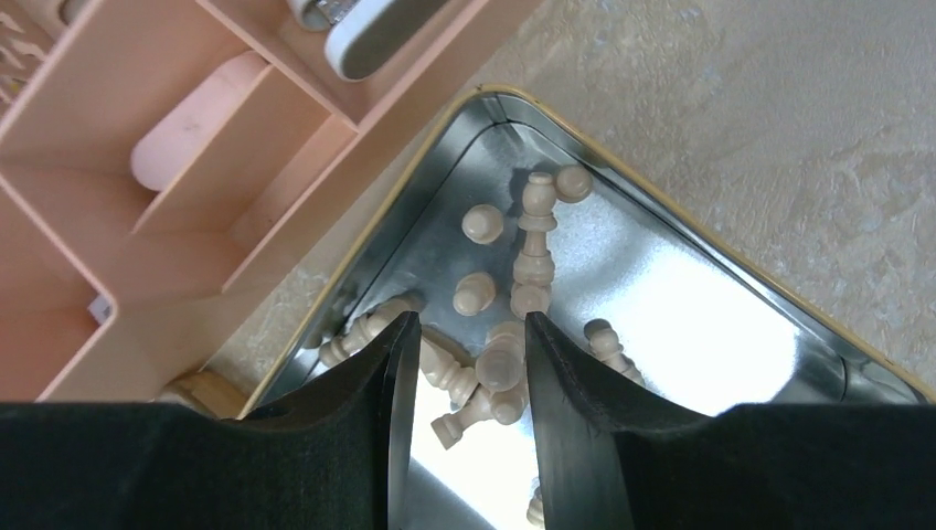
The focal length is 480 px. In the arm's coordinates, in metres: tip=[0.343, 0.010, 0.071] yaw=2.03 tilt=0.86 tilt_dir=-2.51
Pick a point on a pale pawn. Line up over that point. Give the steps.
Pale pawn: at (476, 292)
Going straight down, the gripper lands at: (497, 302)
Gap right in the image ~ -0.007 m
Gap up in the image ~ 0.006 m
Image right, in the arm's axes = (cos(yaw), sin(yaw)) = (cos(2.03), sin(2.03)) = (-0.443, 0.896)
Image up, in the arm's axes = (-sin(yaw), cos(yaw)) = (-0.896, -0.443)
Move = gap right * image right + gap up * image up = -0.007 * (-0.443, 0.896) + 0.006 * (-0.896, -0.443) = (-0.002, -0.009) m
New position = tip + move = (0.343, 0.010) + (-0.002, -0.009) = (0.341, 0.001) m
Distance to move = sqrt((-0.002)**2 + (-0.009)**2) = 0.009 m
Lined up before moving (within 0.02 m)? 0.009 < 0.02, so yes
